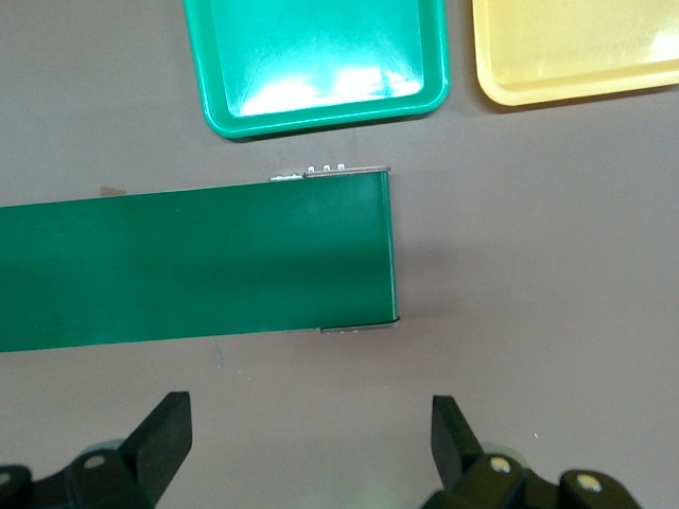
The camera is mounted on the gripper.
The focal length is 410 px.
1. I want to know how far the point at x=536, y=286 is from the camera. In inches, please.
18.8
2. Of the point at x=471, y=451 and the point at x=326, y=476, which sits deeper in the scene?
point at x=326, y=476
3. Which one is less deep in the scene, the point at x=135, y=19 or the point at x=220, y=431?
point at x=135, y=19
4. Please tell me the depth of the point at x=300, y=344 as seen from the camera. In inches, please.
19.6
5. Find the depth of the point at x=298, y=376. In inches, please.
19.9
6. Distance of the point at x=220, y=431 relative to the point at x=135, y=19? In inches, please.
19.1
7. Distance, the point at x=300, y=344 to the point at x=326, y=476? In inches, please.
7.5
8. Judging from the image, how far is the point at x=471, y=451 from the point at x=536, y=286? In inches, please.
16.2
